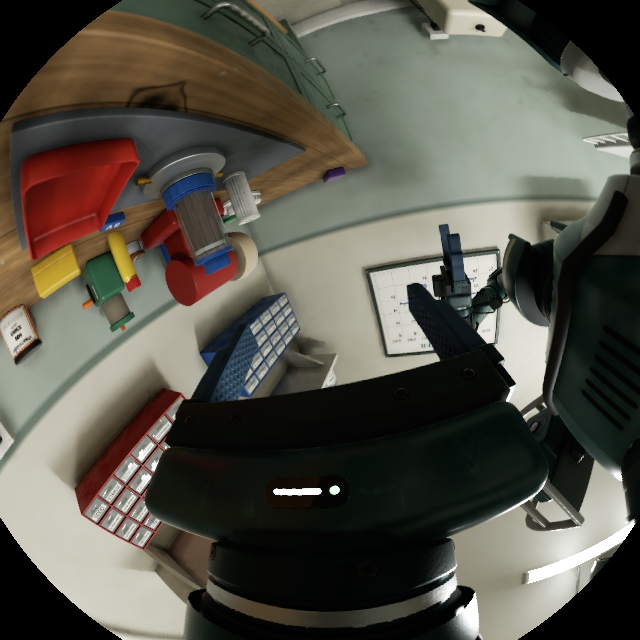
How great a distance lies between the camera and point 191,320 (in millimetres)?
713

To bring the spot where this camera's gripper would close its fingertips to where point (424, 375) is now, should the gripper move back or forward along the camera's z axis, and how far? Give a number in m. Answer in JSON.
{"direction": "back", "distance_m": 0.094}

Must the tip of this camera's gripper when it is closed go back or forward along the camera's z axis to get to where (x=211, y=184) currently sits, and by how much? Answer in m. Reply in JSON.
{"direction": "forward", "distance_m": 0.080}

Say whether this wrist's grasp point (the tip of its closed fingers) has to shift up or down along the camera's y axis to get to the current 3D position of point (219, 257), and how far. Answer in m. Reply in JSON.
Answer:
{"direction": "up", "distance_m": 0.080}

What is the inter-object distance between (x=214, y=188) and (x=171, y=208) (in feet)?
0.21

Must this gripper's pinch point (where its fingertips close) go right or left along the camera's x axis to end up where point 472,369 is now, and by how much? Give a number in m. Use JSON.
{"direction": "right", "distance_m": 0.038}

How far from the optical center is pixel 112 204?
0.15m

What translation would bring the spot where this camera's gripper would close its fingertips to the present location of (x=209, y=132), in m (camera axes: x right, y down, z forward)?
(-0.127, -0.204, 0.015)

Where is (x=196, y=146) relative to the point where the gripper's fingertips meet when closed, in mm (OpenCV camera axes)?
(-150, -201, 29)

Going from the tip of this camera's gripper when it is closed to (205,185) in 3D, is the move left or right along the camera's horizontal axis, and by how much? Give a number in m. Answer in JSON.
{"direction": "left", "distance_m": 0.149}

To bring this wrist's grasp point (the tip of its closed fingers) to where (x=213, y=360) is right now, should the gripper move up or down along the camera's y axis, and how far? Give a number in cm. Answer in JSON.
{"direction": "down", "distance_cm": 2.6}

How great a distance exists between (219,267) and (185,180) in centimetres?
12.5

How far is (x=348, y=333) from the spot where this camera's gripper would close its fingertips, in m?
1.02

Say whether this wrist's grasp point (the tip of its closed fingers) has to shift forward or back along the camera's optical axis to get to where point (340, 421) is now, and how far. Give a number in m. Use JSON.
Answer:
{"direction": "back", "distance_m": 0.098}

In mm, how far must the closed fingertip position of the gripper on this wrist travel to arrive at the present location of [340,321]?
987

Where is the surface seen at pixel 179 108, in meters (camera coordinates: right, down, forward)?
(-0.127, -0.191, 0.111)

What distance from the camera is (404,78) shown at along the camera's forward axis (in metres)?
0.46

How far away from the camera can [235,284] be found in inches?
36.67

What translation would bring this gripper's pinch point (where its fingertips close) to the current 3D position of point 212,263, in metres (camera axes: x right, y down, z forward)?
(-0.146, -0.071, 0.115)
